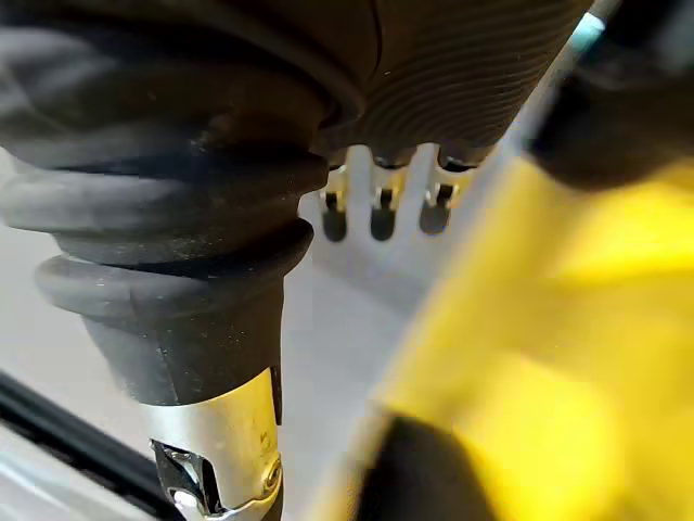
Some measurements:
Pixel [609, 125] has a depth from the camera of 13 centimetres.
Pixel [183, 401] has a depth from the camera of 6 centimetres.
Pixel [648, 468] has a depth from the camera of 7 centimetres.
